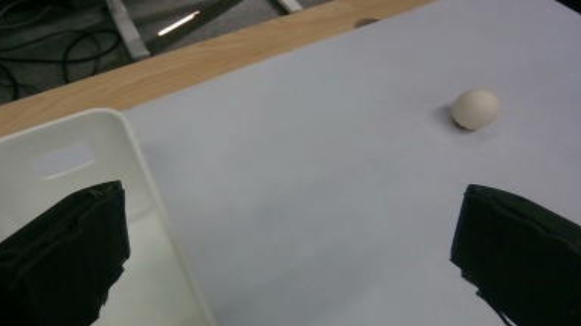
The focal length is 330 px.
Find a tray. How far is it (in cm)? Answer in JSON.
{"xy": [119, 162], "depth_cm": 24.7}
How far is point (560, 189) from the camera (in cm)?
30.0
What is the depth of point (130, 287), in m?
0.24
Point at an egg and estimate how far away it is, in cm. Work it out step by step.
Position in the image: (478, 107)
Endpoints: (466, 90), (485, 127)
Size in pixels = √((485 − 466)² + (127 − 90)²) = 42 px
True size ≈ 4.0 cm
Distance = focal length × true size / size in pixels = 330 × 4.0 / 42 = 31.4 cm
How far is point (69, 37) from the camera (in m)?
1.47
